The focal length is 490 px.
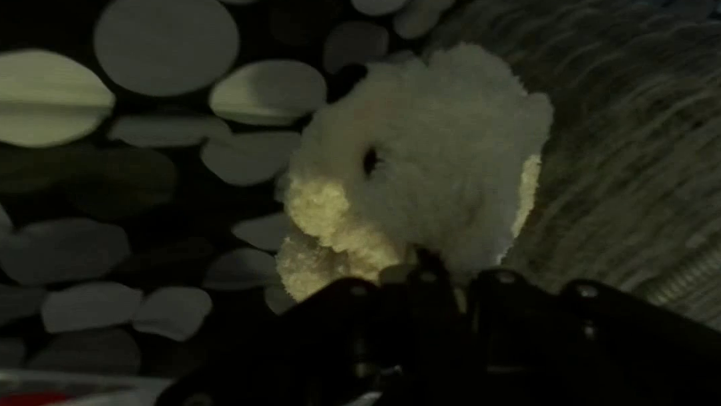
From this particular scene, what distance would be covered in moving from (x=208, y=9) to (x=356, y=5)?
10.0 cm

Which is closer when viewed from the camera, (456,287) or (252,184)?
(456,287)

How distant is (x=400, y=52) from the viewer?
0.384 metres

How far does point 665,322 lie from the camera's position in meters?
0.110

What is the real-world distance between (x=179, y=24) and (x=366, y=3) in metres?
0.127

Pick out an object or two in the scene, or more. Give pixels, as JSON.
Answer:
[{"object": "bear", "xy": [436, 146]}]

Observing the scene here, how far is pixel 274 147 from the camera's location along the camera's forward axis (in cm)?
40.1

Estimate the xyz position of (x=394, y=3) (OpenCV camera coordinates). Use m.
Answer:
(0.024, -0.143, 0.350)

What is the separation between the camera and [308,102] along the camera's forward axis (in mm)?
384

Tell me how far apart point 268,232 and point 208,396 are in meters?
0.376

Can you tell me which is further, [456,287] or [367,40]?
[367,40]

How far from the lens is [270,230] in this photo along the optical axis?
0.454 meters

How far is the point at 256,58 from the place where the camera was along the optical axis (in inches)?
13.53

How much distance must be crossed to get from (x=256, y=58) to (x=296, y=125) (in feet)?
0.222

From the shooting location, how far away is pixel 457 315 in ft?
0.342

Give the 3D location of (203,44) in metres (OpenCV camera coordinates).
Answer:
(-0.104, -0.106, 0.323)

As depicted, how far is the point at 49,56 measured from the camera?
0.296 meters
